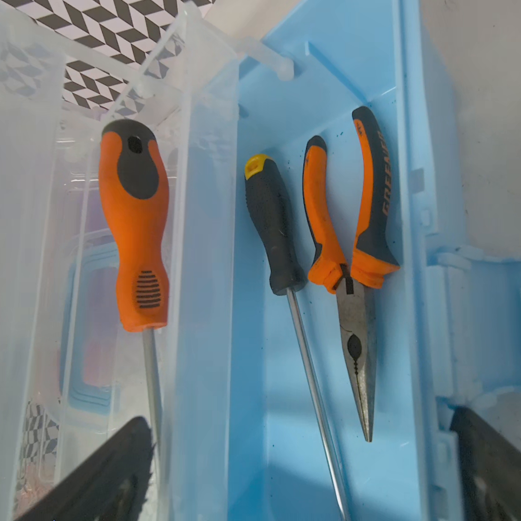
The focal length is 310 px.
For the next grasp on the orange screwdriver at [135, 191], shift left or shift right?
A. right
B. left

B. left

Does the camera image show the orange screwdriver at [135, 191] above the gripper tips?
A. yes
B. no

A. yes

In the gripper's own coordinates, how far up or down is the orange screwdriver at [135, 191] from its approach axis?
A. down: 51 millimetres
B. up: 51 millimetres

B. up: 51 millimetres

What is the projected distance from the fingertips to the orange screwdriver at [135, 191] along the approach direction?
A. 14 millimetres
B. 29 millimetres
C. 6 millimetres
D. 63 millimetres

D. 63 millimetres

